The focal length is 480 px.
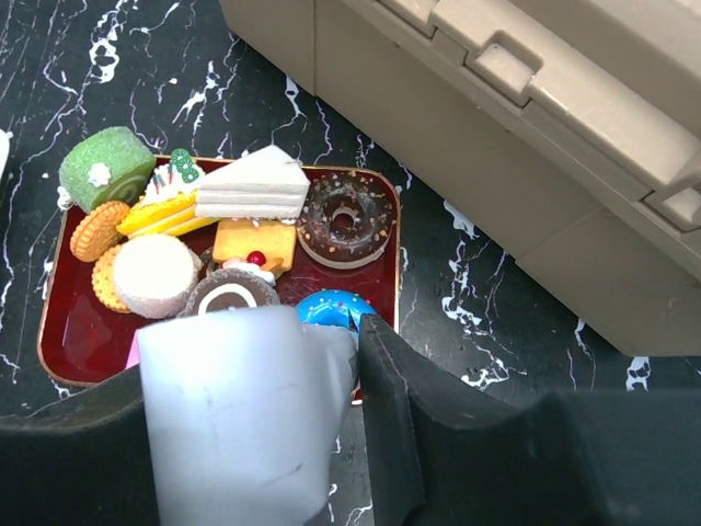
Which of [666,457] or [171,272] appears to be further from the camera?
[171,272]

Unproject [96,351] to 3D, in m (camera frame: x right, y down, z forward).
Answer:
(-0.177, 0.061, 0.318)

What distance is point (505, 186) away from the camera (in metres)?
0.29

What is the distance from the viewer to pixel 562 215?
0.27m

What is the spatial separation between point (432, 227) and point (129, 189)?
220 mm

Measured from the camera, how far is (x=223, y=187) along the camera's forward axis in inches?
11.71

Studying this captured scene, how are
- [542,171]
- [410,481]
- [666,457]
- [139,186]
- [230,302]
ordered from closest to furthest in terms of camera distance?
[666,457] < [410,481] < [542,171] < [230,302] < [139,186]

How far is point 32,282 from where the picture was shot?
0.33m

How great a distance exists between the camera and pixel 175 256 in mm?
307

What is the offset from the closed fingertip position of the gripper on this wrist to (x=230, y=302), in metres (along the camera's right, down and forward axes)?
(-0.058, 0.006, 0.150)

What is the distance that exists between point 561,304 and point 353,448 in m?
0.18

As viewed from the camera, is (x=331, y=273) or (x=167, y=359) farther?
(x=331, y=273)

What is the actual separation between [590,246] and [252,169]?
207 millimetres

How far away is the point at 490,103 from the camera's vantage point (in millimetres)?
211

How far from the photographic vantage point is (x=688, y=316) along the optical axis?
259 millimetres

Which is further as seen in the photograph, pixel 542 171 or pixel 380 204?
pixel 380 204

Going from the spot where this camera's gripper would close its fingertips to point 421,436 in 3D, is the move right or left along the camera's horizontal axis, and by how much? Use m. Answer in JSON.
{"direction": "right", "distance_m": 0.028}

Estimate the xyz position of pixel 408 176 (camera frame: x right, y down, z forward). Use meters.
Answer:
(0.044, -0.067, 0.377)

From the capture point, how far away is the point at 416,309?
1.146 feet

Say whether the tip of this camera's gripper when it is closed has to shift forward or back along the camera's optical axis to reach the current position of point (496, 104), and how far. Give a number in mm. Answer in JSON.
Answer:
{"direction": "forward", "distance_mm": 60}

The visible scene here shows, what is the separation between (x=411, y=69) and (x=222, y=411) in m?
0.23

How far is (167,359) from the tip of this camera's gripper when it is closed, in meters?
0.07

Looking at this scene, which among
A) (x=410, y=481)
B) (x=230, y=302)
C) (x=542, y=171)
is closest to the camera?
(x=410, y=481)

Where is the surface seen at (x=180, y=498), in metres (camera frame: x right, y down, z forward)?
(-0.029, 0.040, 0.077)

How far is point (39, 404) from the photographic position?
0.31m

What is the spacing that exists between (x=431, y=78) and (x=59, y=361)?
298 mm

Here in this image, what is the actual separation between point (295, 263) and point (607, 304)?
0.675 ft
